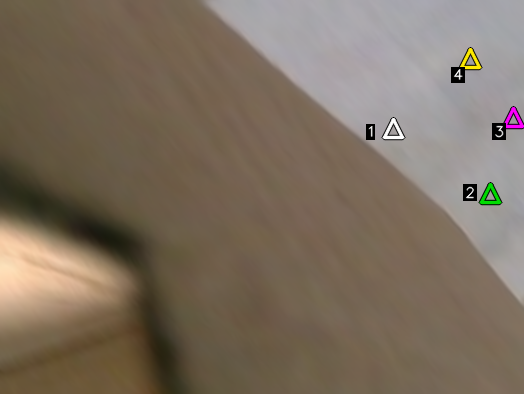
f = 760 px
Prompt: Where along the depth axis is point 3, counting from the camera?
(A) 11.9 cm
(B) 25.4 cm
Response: B

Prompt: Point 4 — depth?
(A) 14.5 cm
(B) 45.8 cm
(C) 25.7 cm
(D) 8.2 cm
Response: C

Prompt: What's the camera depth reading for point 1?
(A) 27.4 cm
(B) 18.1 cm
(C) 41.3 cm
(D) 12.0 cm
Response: A

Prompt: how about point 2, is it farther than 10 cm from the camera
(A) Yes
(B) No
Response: A

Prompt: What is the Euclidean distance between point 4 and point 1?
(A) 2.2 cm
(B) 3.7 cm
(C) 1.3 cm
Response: B

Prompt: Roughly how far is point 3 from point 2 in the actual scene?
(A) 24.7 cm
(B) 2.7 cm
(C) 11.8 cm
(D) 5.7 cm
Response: B

